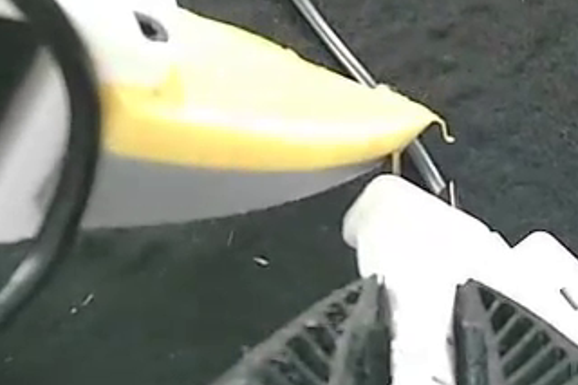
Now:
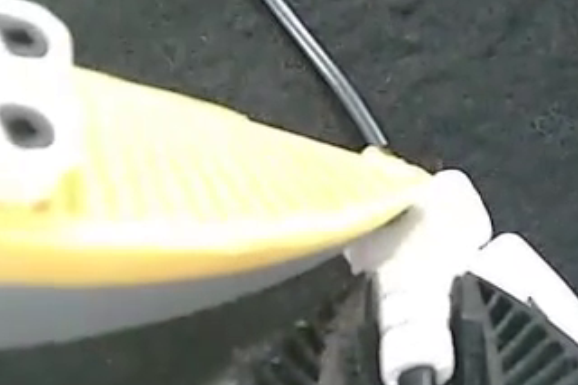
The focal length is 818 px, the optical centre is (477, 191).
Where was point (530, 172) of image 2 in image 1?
[559, 179]
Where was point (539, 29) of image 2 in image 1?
[565, 49]
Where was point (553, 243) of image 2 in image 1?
out of view
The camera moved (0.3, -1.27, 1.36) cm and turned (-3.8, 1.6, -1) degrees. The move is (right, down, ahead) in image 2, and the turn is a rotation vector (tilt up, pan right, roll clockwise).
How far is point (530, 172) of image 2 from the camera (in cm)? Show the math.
Match in image 1: (559, 179)
Lens distortion: small
With the camera's turn undone = (559, 179) rotated by (3.8, -1.6, 1) degrees = (537, 126)
Disparity in y = 126 - 172 = -46 px
Pixels from centre = 126 - 191 = -65 px
Depth = (focal length * move down - pixels from centre * move ahead) / disparity = (818 * (-1.27) - (-65) * 1.36) / (-46) = (-1038.86 - (-88.4)) / (-46) = -950.46 / (-46) = 20.7 cm
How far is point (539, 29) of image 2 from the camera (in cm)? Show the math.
Match in image 1: (565, 49)
Lens distortion: small
With the camera's turn undone = (565, 49) rotated by (3.8, -1.6, 1) degrees = (546, -6)
Disparity in y = -6 - 29 = -35 px
Pixels from centre = -6 - 191 = -197 px
Depth = (focal length * move down - pixels from centre * move ahead) / disparity = (818 * (-1.27) - (-197) * 1.36) / (-35) = (-1038.86 - (-267.92)) / (-35) = -770.94 / (-35) = 22.0 cm
